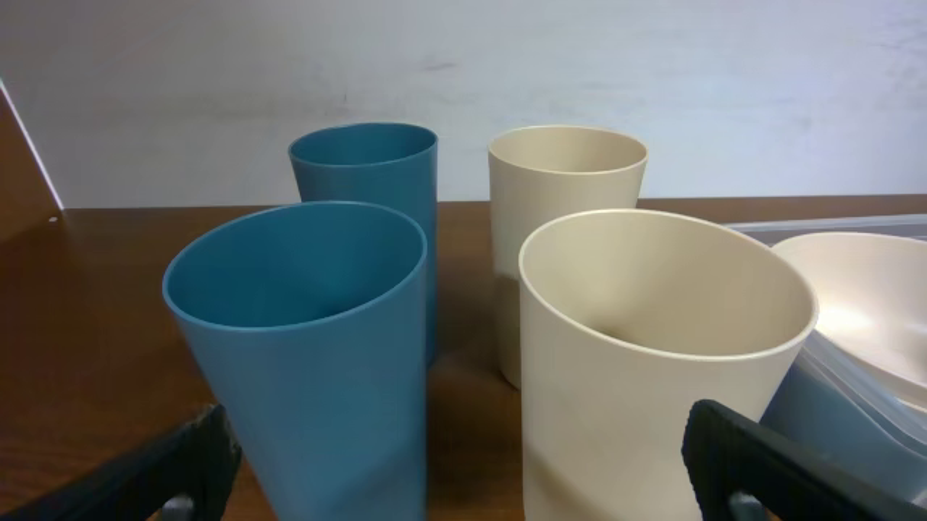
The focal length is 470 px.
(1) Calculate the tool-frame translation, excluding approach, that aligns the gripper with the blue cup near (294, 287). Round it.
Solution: left: 7 centimeters, down: 3 centimeters
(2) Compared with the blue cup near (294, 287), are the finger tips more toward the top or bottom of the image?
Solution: bottom
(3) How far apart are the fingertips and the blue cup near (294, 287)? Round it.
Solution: around 14 centimeters
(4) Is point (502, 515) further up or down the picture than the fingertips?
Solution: down
